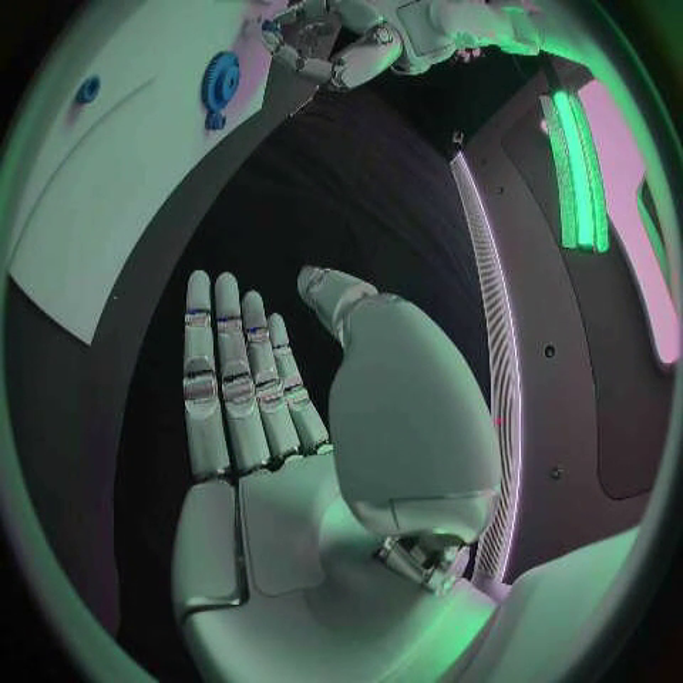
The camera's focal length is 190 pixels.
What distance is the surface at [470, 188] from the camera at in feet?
5.6 feet
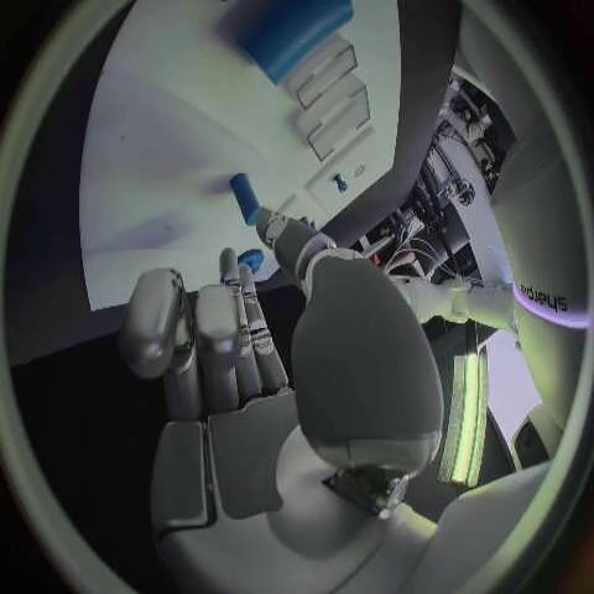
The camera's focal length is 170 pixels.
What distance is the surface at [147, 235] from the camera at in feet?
0.4 feet
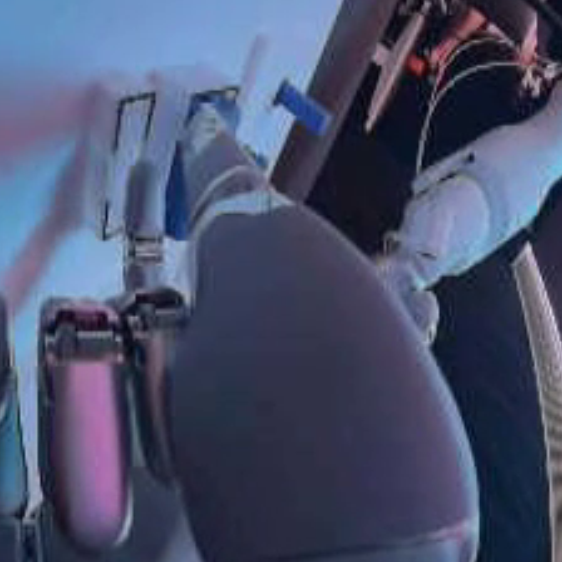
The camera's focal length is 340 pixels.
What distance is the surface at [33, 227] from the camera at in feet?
0.3 feet
